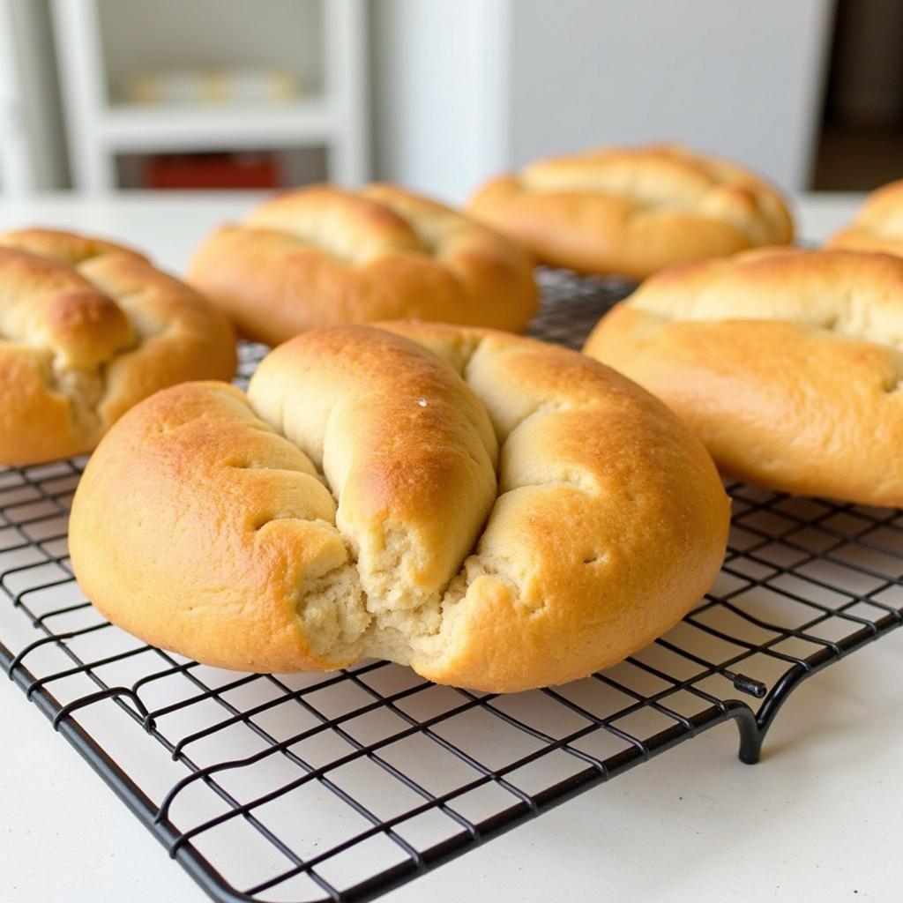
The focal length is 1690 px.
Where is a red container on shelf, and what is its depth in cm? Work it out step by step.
Location: (213, 171)
Edge pixels: (145, 171), (278, 171)
Size in the image = 278 - 145 = 133 px
Actual size ≈ 24.0 cm
Distance = focal length * actual size / size in the image = 1690 * 24.0 / 133 = 305.0 cm
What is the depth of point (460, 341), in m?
1.047
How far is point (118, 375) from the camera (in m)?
1.095
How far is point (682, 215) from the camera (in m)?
1.478
